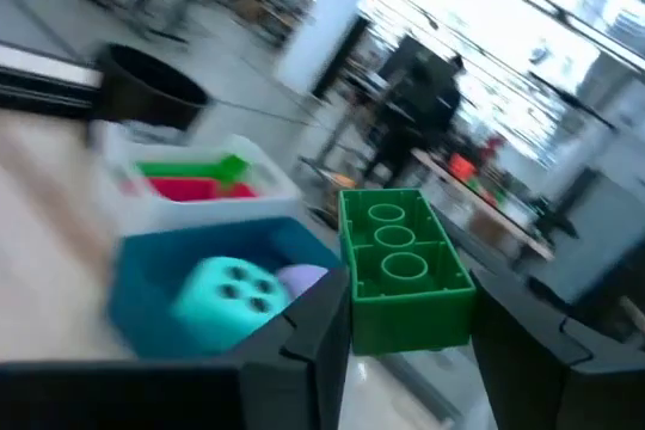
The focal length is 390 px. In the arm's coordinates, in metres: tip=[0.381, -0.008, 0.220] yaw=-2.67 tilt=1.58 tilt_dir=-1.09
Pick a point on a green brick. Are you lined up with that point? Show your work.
Green brick: pixel (400, 263)
Where the gripper would land if lowered straight down: (411, 282)
Error right in the picture ≈ -0.005 m
Error up in the picture ≈ 0.000 m
Picture right, in the arm's axes = (cos(yaw), sin(yaw)) = (cos(-2.67), sin(-2.67)) = (-0.891, -0.454)
Picture up, in the arm's axes = (-sin(yaw), cos(yaw)) = (0.454, -0.891)
Move = error right × picture right + error up × picture up = -0.005 × (-0.891, -0.454) + 0.000 × (0.454, -0.891) = (0.004, 0.002) m
Goal = tip + move = (0.381, -0.008) + (0.004, 0.002) = (0.385, -0.006) m
Length of the move = √(0.004² + 0.002²) = 0.004 m
Lined up (within 0.02 m)? 0.004 < 0.02, so yes
